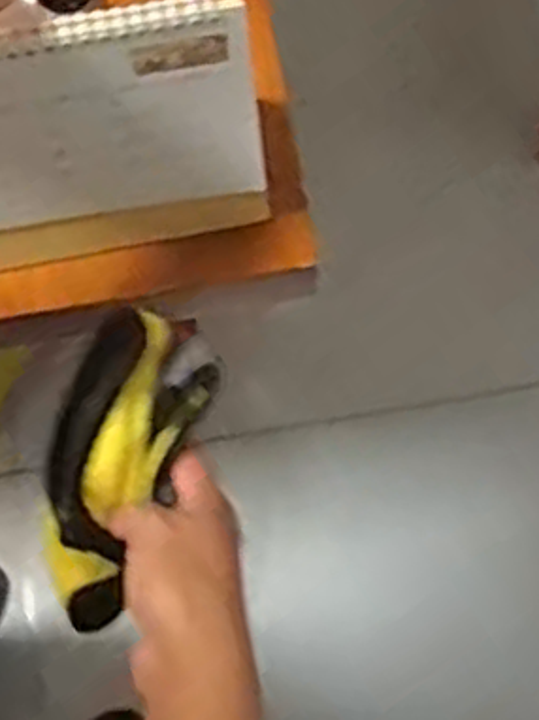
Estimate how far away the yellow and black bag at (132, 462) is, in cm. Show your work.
Edges: (193, 324), (71, 625)
Physical size ≈ 16.4 cm
Size in pixels = √((193 - 71)² + (625 - 324)²) = 325 px
Focal length ≈ 1170 px
Distance from the camera = focal length · physical size / size in pixels = 1170 · 16.4 / 325 = 59.0 cm
